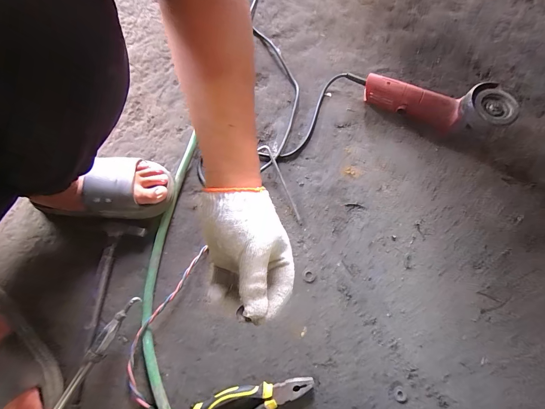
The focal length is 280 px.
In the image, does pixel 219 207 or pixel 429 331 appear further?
pixel 429 331

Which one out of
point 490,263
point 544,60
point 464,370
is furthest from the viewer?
point 544,60

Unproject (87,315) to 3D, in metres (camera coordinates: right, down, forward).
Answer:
(-0.325, 0.196, 0.496)

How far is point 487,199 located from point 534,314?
0.223 m

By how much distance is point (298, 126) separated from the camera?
0.620 metres

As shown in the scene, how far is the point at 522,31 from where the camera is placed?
2.233ft

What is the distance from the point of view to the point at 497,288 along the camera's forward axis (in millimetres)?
528

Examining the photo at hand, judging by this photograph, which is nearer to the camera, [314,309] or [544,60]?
[314,309]

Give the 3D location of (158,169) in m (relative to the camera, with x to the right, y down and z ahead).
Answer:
(-0.222, -0.069, 0.549)

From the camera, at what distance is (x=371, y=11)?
704 mm

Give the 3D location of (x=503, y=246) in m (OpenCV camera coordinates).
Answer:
(0.450, 0.082, 0.550)

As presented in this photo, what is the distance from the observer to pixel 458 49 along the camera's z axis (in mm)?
677

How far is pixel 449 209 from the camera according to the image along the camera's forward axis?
569 millimetres

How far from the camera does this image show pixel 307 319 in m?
0.511

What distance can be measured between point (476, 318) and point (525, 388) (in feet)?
0.407

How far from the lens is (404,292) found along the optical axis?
1.721ft

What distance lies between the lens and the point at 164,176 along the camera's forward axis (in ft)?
1.770

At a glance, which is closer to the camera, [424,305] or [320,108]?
[424,305]

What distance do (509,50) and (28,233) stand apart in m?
1.126

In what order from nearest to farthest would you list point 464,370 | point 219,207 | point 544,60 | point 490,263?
point 219,207, point 464,370, point 490,263, point 544,60

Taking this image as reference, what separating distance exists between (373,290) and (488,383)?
23.7cm

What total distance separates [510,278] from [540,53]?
547mm

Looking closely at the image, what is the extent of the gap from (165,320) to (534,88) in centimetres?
92.7
